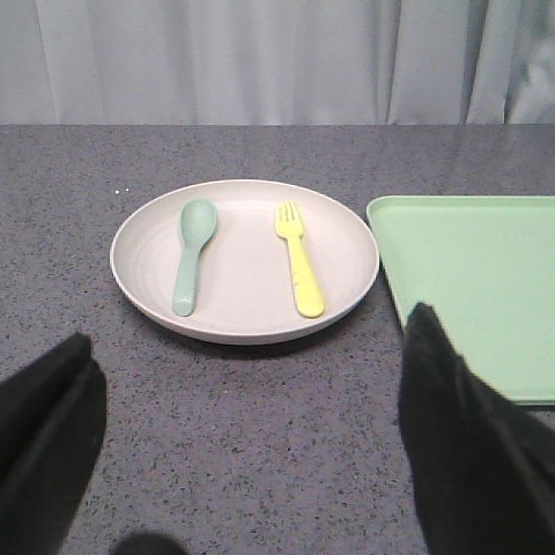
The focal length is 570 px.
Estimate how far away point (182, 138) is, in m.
0.739
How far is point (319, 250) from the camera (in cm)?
52.0
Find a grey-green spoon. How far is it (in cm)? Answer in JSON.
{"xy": [191, 251], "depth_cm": 49.9}
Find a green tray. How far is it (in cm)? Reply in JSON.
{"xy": [507, 296], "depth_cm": 47.9}
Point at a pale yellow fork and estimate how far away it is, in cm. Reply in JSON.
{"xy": [301, 272], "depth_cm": 47.8}
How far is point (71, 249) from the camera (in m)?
0.530
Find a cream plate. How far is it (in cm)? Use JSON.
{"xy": [244, 258], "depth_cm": 51.1}
